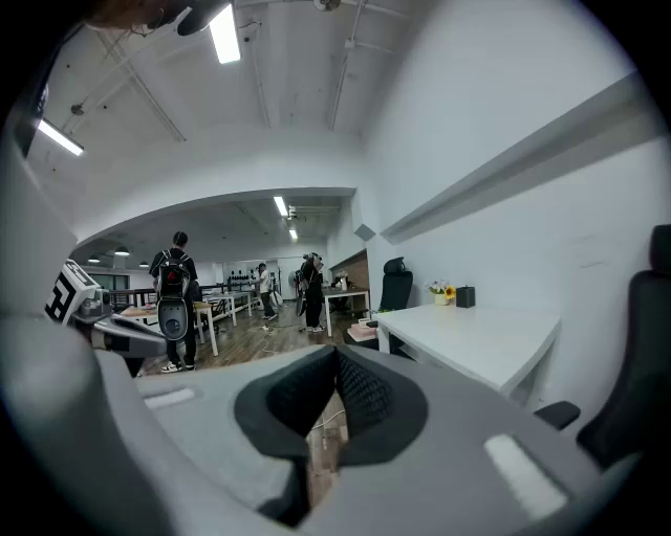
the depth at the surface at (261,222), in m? 5.063 m.
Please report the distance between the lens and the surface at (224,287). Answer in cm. 467.5 cm.
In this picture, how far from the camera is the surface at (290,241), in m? 5.285 m.
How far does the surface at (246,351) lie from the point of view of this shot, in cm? 212.6 cm.
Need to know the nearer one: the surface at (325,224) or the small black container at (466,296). The small black container at (466,296).
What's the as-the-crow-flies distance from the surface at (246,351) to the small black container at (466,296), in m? 2.809 m.
